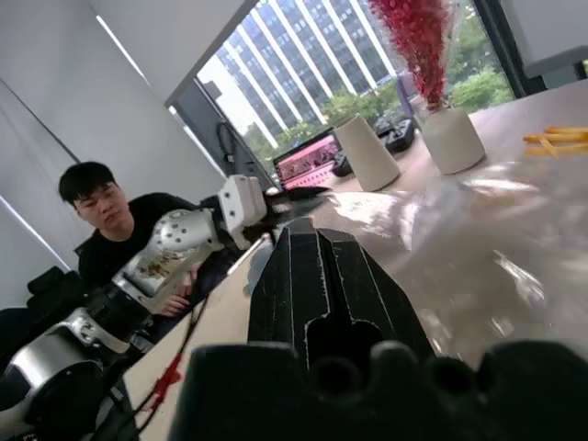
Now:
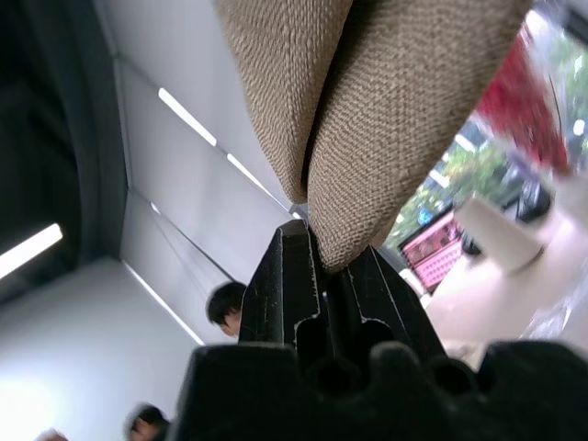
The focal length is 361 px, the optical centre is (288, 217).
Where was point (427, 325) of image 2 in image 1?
on the gripper
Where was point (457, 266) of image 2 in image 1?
[324, 185]
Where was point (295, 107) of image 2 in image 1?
moved
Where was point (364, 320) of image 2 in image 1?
on the gripper
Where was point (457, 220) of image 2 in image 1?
[336, 135]
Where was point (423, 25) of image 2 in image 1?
out of view
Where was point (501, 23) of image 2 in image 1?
moved
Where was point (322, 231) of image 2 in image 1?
moved
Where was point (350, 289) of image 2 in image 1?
on the gripper
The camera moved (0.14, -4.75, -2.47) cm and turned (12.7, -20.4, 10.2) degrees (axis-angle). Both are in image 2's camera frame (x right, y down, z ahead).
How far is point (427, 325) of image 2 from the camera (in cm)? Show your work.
Same point in image 1: it moves with the camera, so can't triangulate
Depth by eye ≈ 6.8 cm
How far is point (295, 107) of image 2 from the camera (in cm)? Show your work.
Same point in image 1: it moved, so can't triangulate
Depth by eye ≈ 7.2 cm
